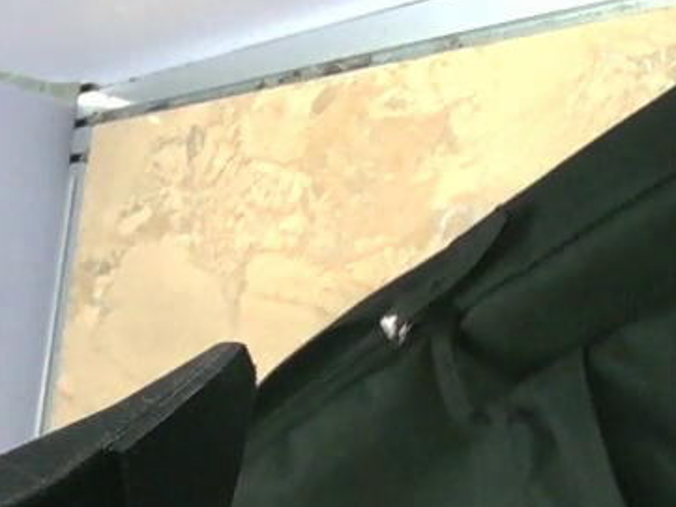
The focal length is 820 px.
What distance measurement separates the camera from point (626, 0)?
312 mm

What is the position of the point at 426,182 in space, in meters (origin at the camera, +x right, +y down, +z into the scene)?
(0.042, -0.033, 0.375)

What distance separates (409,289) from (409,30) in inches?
7.74

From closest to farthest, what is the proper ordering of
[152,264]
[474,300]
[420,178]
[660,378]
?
1. [660,378]
2. [474,300]
3. [420,178]
4. [152,264]

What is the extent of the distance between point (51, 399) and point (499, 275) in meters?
0.518

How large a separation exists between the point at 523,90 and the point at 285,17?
0.184 meters

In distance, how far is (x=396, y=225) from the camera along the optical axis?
38.6 cm

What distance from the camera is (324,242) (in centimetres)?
42.5

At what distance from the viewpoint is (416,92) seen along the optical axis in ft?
1.274

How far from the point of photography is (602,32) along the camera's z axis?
1.024ft

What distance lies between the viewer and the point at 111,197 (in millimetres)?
614

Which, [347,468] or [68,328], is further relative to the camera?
[68,328]

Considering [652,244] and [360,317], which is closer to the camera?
[652,244]

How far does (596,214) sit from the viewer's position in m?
0.219

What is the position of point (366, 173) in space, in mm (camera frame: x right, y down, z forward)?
(15, -40, 407)

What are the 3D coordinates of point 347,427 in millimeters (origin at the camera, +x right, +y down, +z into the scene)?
(4, 57, 266)

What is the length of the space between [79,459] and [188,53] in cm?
50.0

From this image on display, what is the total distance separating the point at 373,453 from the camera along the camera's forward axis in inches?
10.38

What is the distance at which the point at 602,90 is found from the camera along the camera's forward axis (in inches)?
12.14

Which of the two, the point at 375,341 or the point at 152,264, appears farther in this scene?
the point at 152,264

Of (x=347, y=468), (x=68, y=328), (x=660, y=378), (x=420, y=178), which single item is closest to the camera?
(x=660, y=378)

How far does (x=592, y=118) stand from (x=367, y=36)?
0.161 m

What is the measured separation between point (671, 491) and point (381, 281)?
0.674 ft
